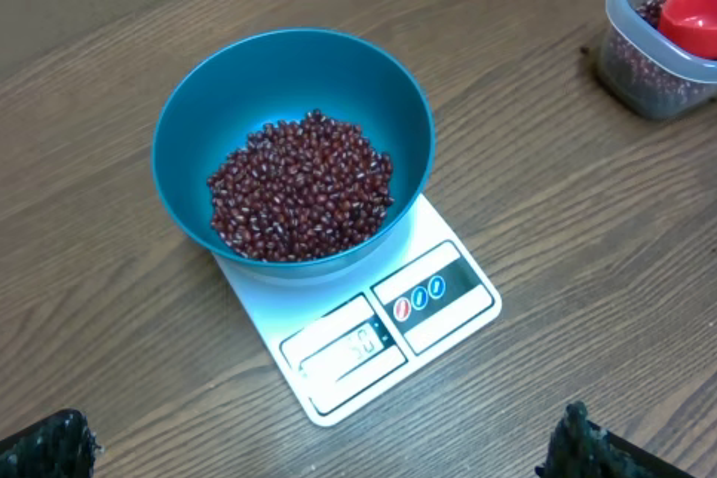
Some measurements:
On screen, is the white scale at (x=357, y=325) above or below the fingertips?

Above.

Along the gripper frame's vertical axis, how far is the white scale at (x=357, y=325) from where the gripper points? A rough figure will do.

Down: 10 cm.

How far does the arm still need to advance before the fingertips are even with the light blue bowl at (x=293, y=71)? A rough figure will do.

29 cm.

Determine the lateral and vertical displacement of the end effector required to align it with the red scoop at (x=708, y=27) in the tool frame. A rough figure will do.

Right: 28 cm; up: 8 cm.

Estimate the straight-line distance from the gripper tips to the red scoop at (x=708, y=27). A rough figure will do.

43 cm.

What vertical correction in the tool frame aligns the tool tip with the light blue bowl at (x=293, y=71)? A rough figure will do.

Up: 5 cm.

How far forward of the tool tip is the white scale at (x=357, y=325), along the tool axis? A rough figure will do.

20 cm.

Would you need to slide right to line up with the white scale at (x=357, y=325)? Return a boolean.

True

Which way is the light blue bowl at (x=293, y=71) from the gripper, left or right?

Left.

